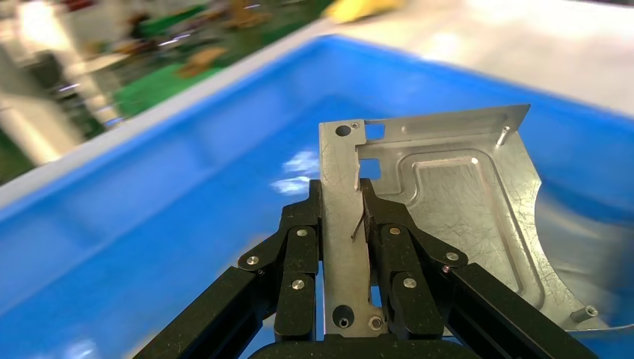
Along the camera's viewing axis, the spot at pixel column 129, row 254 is 308 mm out.
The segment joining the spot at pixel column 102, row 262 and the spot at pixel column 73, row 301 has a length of 39 mm.
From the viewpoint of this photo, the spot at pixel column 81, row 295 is 284 mm away.
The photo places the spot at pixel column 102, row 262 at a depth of 307 mm.
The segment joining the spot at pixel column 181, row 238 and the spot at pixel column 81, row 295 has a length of 94 mm.
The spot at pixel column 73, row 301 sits 281 mm from the camera.
